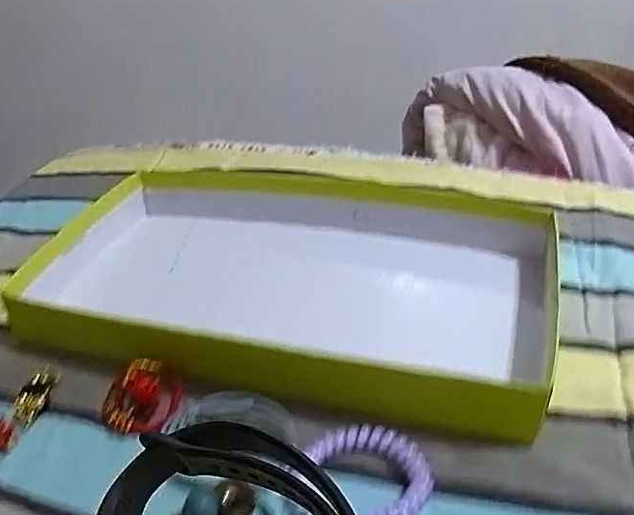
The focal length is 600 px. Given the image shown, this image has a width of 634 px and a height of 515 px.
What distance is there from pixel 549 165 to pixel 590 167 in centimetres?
5.9

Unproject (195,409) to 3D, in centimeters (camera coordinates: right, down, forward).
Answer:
(-5.1, 6.2, 23.9)

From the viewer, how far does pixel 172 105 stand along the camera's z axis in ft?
4.341

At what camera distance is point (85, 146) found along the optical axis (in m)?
1.325

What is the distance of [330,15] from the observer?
127.9cm

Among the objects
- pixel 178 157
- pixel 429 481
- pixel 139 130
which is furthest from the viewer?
pixel 139 130

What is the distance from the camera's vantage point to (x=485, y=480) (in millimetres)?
208

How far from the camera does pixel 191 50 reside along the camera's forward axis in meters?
1.264

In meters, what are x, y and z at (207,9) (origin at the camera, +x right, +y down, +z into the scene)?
(-0.241, -0.558, 1.221)

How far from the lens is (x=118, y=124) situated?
1317 mm

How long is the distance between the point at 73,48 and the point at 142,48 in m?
0.157

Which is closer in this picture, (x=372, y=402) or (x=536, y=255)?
(x=372, y=402)

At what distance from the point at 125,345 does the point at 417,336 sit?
5.45 inches

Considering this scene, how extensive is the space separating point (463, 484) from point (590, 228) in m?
0.228

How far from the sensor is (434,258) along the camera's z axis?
33.9cm

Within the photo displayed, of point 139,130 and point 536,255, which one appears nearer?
point 536,255

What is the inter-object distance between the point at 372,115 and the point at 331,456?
1.284m

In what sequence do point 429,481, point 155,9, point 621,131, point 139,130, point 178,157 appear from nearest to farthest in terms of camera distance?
1. point 429,481
2. point 178,157
3. point 621,131
4. point 155,9
5. point 139,130

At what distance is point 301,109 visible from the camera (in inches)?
54.58

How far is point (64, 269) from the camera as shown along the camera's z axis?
33.8 centimetres

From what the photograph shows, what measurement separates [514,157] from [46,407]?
54.4 centimetres

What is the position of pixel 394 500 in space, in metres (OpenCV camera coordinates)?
(0.029, 0.089, 0.205)

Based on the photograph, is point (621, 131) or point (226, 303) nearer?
point (226, 303)
